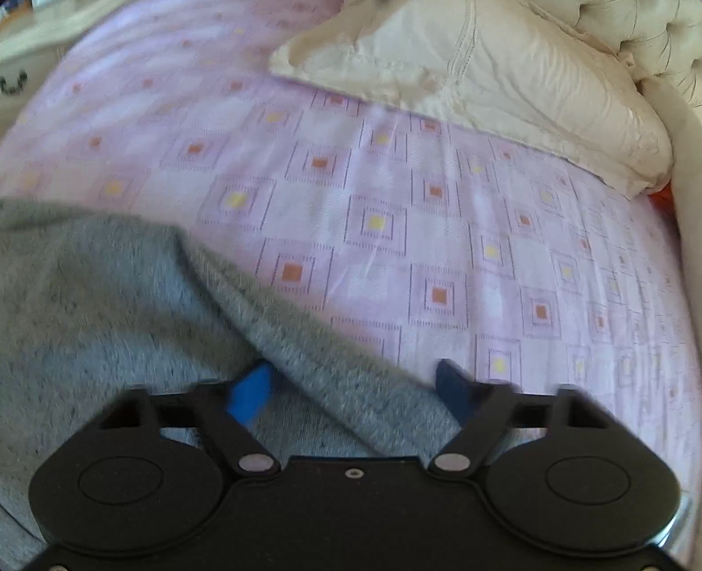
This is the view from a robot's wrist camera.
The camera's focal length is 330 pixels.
<question>Camera-to-spot at (x=200, y=146) range?</question>
<answer>19.4 cm</answer>
<question>the depth at the spot at (x=482, y=183)?</question>
<answer>24.9 cm</answer>
<question>Estimate the distance that separates the spot at (x=347, y=155) and the spot at (x=552, y=227).</question>
<answer>19.0 cm</answer>
<question>From the camera, how far is the spot at (x=115, y=423)?</question>
<answer>6.8 cm</answer>
<question>How far away from the viewer does the spot at (x=552, y=227) sit?</question>
<answer>25.7 cm</answer>
<question>closest to cam between the spot at (x=347, y=155) and the spot at (x=158, y=231)?</question>
<answer>the spot at (x=158, y=231)</answer>
